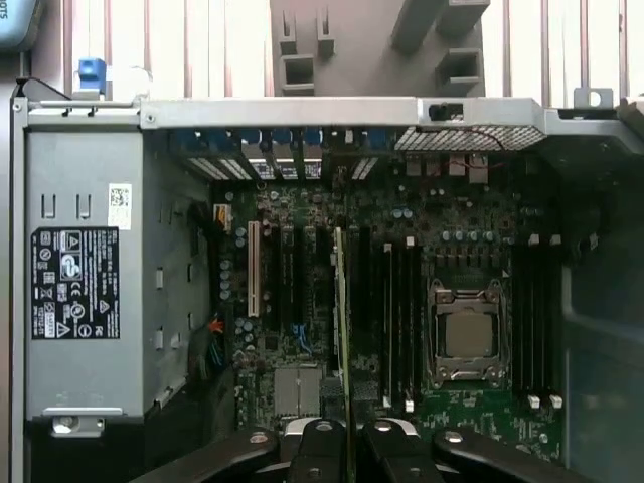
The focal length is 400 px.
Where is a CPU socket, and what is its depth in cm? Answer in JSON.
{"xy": [468, 331], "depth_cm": 36.7}
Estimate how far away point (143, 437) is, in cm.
22.3
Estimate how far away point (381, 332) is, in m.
0.371
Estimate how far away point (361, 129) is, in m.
0.264
